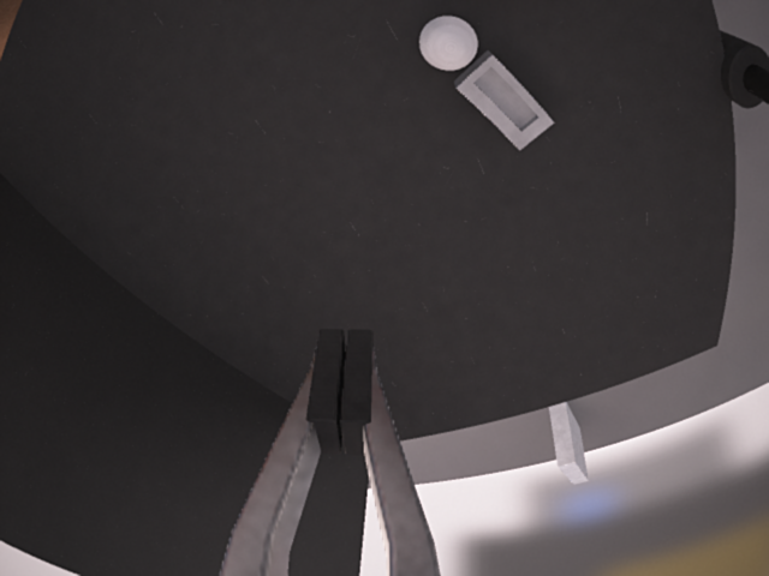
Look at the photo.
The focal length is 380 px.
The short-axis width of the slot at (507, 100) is 3 cm.
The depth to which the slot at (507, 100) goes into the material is 1 cm.
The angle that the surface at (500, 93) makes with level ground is 0 deg.
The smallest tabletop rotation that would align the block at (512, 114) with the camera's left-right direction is 40 deg.
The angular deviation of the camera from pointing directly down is 47 deg.
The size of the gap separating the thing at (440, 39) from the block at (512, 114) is 1 cm.
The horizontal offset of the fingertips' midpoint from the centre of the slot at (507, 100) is 12 cm.
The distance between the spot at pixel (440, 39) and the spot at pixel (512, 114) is 13 cm.
